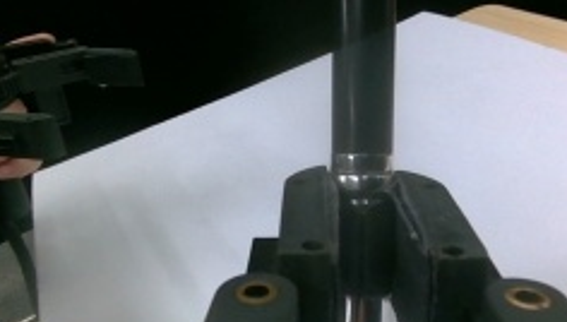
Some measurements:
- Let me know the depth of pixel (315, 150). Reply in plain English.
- The depth is 450mm.
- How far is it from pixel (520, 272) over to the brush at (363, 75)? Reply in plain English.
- I get 253mm.
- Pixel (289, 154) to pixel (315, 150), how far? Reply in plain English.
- roughly 24mm
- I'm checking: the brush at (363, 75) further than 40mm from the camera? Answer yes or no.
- yes
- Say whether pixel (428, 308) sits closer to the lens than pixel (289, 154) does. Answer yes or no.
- yes
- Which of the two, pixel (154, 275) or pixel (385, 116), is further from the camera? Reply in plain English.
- Pixel (154, 275) is deeper.
